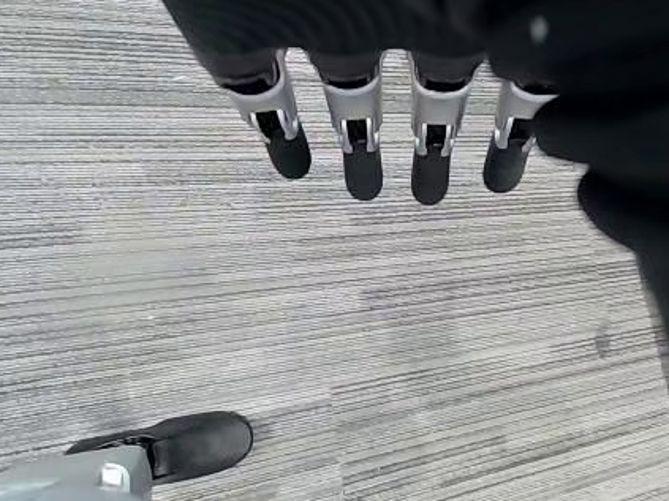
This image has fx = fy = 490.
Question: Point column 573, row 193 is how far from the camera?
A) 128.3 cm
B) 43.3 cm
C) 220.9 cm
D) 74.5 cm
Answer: D

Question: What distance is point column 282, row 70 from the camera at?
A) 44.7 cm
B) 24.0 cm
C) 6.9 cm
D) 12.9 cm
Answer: D

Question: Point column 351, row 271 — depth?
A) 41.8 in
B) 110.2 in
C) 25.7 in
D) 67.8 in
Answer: C

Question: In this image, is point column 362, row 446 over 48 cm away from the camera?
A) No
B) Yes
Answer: B

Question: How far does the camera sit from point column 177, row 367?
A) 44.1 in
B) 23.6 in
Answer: B

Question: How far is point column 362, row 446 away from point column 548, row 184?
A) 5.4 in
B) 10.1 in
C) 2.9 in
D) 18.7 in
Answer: D

